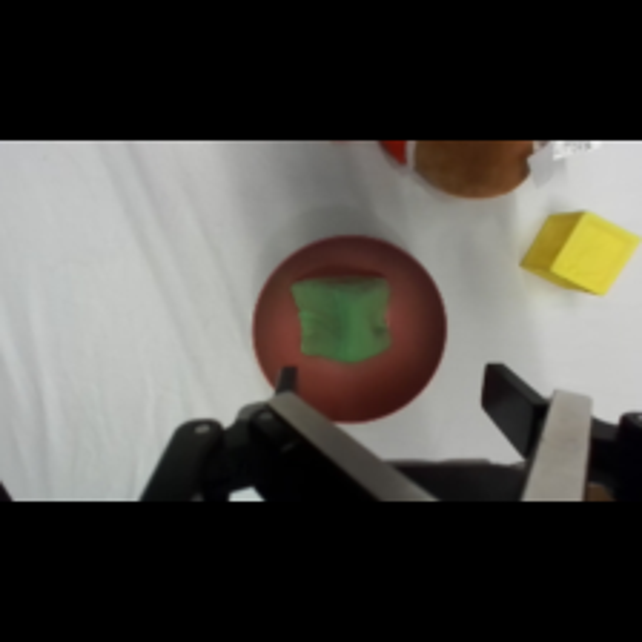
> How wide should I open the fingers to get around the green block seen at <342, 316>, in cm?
8.5
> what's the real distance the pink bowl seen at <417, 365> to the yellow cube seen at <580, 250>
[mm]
170
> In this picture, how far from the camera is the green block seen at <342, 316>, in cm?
33.7
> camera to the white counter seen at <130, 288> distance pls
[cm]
36.4
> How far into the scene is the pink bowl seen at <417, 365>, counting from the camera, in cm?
34.0
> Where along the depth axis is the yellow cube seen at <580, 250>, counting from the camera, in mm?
295
